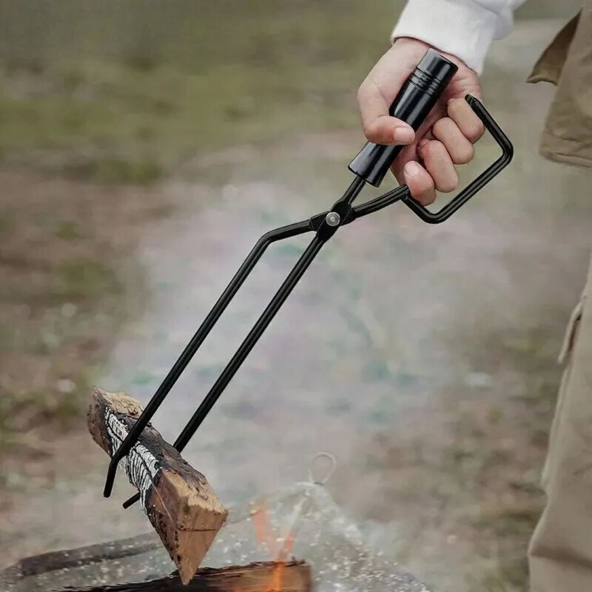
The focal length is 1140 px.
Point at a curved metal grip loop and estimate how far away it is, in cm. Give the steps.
Pixel: (477, 181)
Edge pixels: (428, 222), (500, 127)
Size in pixels = √((500 - 428)² + (222 - 127)²) = 119 px
Real size ≈ 9.4 cm
Distance from the camera = focal length · real size / size in pixels = 1140 · 9.4 / 119 = 90.1 cm
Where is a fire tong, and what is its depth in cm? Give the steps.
Pixel: (324, 230)
Edge pixels: (103, 493), (469, 95)
Size in pixels = √((469 - 103)² + (493 - 95)²) = 541 px
Real size ≈ 42.1 cm
Distance from the camera = focal length · real size / size in pixels = 1140 · 42.1 / 541 = 88.7 cm
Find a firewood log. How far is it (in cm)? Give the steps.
Pixel: (160, 482)
Edge pixels: (96, 388), (206, 552)
Size in pixels = √((206 - 96)² + (552 - 388)²) = 197 px
Real size ≈ 15.3 cm
Distance from the camera = focal length · real size / size in pixels = 1140 · 15.3 / 197 = 88.5 cm
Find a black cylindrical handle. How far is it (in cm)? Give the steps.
Pixel: (407, 113)
Edge pixels: (362, 178), (444, 57)
Size in pixels = √((444 - 362)² + (178 - 57)²) = 146 px
Real size ≈ 11.4 cm
Distance from the camera = focal length · real size / size in pixels = 1140 · 11.4 / 146 = 89.0 cm
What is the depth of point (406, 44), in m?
0.97
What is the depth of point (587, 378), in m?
1.03
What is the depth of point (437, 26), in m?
0.96
